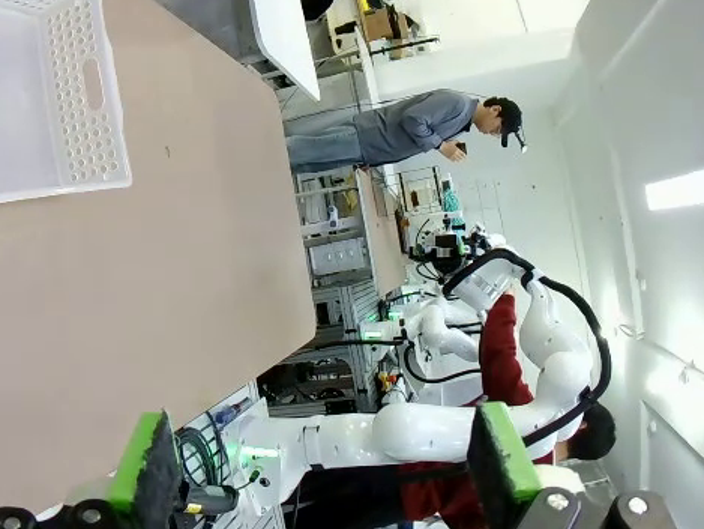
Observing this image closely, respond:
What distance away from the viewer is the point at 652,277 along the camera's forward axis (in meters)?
3.468

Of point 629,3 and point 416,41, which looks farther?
point 416,41

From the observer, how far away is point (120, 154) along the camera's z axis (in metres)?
0.466

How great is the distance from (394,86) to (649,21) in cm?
219.8

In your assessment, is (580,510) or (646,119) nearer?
(580,510)

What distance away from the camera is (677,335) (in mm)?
3111

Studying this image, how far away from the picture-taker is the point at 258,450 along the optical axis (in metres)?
1.027

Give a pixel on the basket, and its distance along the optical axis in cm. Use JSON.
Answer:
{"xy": [86, 93], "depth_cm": 47.2}

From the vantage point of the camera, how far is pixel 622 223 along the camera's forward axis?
151.88 inches

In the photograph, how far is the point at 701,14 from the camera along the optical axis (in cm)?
222.8

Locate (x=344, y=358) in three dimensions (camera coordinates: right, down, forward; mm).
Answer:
(-36, 491, 2818)

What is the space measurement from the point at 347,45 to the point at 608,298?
301.0 cm

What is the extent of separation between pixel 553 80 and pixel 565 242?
146.7 cm

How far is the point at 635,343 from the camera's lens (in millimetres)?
3829

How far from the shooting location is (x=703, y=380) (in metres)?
2.769

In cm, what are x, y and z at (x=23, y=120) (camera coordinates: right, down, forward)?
(-29.7, -13.0, 41.8)

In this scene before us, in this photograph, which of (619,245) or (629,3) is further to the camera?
(619,245)

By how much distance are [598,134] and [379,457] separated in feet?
12.787
